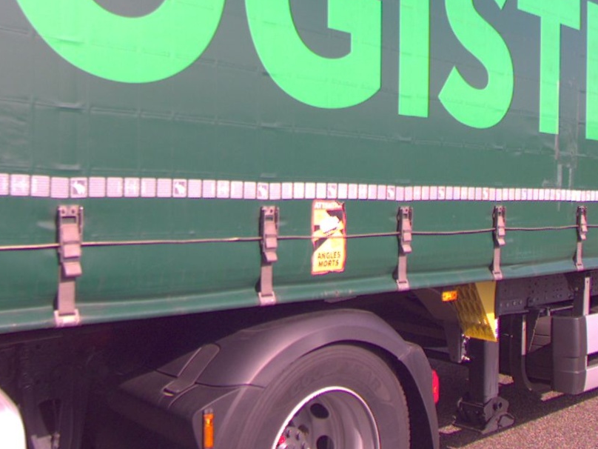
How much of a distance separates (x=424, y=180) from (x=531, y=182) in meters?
0.80

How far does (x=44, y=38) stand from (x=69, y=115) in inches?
8.0

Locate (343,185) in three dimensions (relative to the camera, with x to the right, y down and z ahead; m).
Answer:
(0.15, -0.13, 2.63)

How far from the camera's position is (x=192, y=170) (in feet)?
7.08

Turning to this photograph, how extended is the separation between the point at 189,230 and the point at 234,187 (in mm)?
191

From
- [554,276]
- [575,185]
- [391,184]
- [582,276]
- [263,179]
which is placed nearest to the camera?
[263,179]

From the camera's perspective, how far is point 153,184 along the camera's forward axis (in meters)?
2.11

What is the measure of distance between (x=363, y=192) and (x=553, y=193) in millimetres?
1348

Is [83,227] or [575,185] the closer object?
[83,227]

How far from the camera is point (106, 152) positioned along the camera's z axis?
1980 millimetres

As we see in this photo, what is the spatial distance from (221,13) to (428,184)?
1.05m

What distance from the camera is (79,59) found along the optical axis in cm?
192

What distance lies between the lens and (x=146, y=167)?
2.04 meters

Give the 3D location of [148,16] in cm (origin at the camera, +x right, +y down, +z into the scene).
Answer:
(-43, -57, 206)

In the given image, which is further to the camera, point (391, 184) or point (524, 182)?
point (524, 182)

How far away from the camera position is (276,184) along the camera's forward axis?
2406 millimetres

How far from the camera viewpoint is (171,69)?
6.61 feet

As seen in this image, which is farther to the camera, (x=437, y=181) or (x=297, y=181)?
(x=437, y=181)

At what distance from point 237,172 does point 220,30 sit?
1.43 ft

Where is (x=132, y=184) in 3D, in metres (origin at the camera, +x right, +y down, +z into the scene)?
(-0.49, -0.11, 2.09)

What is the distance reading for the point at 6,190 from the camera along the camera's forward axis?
176cm

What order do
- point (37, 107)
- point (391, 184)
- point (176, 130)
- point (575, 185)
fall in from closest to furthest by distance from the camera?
point (37, 107), point (176, 130), point (391, 184), point (575, 185)

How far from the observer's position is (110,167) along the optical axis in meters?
1.97
